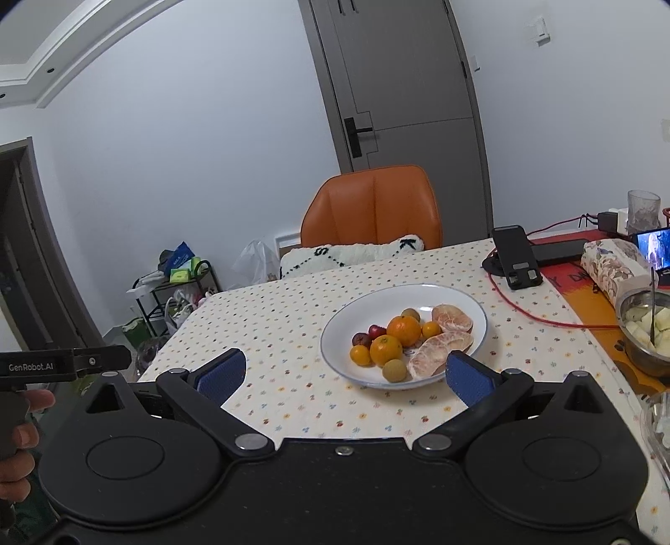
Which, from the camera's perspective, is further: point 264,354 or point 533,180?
point 533,180

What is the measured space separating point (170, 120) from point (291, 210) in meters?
1.06

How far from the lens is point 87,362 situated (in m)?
0.16

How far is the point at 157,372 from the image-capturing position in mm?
465

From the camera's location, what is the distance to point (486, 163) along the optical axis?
66.68 inches

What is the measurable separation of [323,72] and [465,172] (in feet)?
3.40

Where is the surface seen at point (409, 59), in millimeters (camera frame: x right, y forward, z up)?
(375, 1469, 1266)

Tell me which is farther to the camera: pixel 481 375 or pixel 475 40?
pixel 475 40

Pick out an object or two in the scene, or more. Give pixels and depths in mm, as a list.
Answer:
- white plate [348, 319]: 443 mm

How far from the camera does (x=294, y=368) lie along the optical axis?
414 millimetres

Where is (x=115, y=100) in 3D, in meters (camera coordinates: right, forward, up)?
(-1.671, 1.544, 1.293)

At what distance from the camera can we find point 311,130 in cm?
168.9

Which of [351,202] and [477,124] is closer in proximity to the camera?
[351,202]

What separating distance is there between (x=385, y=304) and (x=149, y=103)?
2.16m

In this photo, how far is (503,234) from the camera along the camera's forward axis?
49.1cm

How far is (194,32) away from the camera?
4.549 feet

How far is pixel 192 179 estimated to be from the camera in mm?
1814

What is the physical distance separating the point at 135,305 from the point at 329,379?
2237 millimetres
